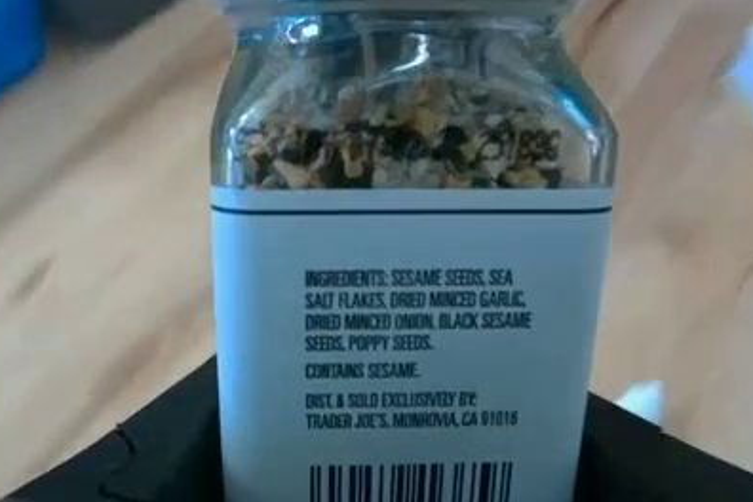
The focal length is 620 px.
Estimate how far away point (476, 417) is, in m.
0.064
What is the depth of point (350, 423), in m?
0.065
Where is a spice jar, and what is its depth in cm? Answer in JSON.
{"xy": [415, 135], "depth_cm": 5.8}
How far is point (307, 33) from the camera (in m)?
0.061
